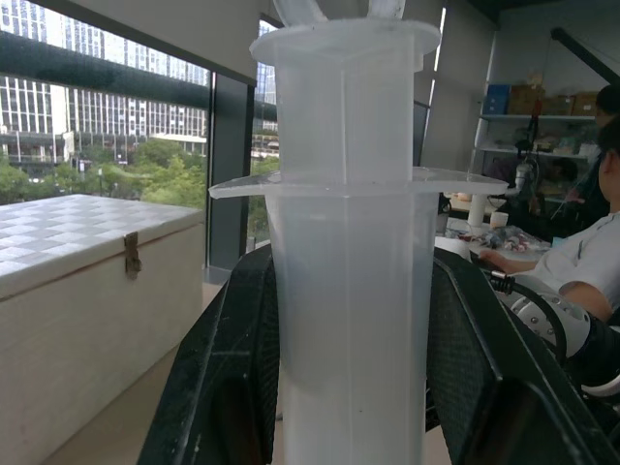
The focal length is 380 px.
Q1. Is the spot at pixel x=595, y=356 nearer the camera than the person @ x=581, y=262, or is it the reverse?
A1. spot at pixel x=595, y=356

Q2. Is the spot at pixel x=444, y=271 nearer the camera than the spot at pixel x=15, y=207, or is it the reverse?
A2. spot at pixel x=444, y=271

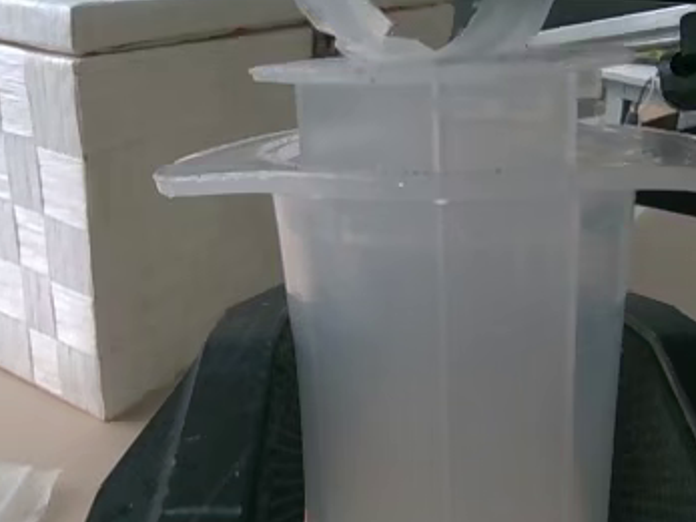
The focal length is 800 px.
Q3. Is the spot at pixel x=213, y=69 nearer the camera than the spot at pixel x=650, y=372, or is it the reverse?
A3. spot at pixel x=650, y=372

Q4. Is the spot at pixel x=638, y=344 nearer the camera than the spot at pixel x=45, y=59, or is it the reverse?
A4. spot at pixel x=638, y=344

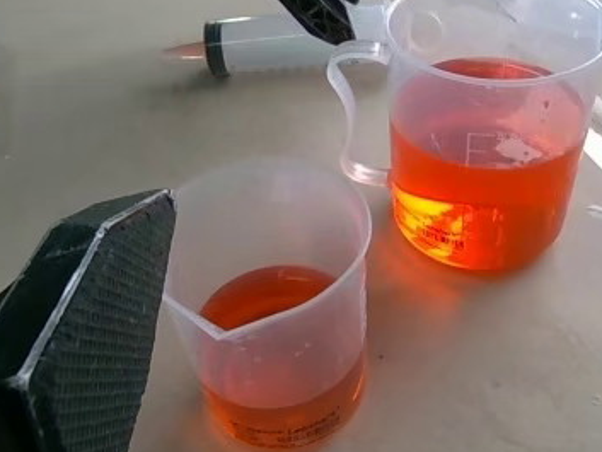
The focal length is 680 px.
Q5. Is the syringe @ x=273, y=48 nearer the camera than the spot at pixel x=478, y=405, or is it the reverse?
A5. spot at pixel x=478, y=405

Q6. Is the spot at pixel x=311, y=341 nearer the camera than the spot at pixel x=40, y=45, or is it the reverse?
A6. spot at pixel x=311, y=341

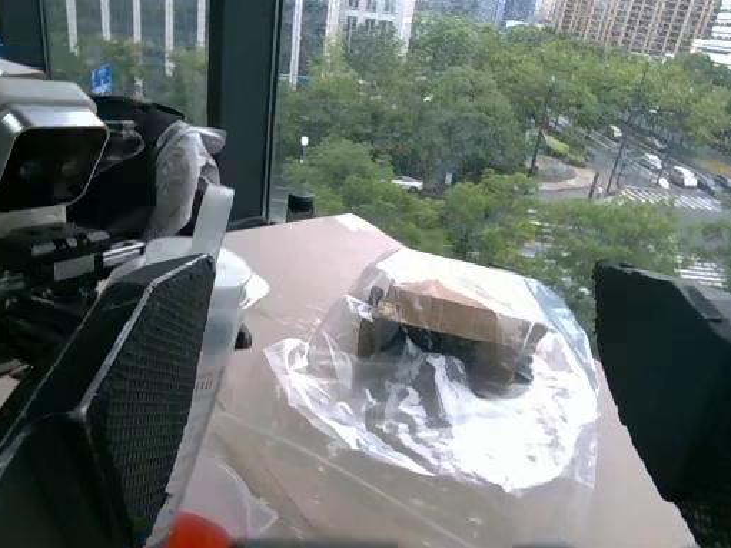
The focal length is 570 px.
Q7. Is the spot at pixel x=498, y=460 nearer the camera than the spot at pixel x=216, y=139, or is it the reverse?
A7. spot at pixel x=498, y=460

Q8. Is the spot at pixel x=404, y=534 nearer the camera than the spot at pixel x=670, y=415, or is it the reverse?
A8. spot at pixel x=670, y=415

